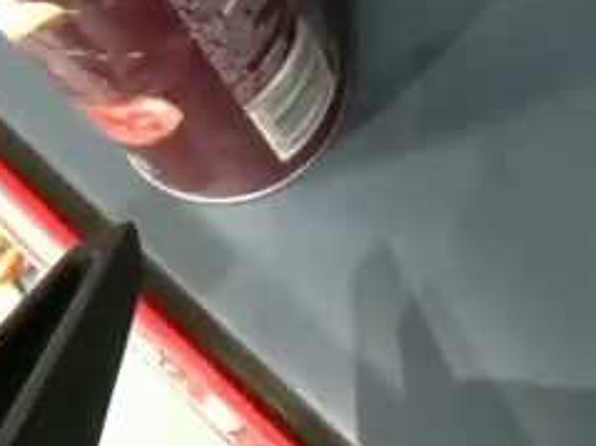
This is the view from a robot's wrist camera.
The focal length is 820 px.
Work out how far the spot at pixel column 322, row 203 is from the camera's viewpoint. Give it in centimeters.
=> 21.5 cm
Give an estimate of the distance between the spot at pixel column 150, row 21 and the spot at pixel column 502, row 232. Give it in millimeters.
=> 100 mm
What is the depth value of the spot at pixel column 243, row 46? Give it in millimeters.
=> 170 mm
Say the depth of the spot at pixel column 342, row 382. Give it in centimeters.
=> 19.8 cm
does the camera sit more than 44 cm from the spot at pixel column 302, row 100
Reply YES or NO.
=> NO
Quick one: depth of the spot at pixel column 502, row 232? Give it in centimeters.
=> 20.3 cm
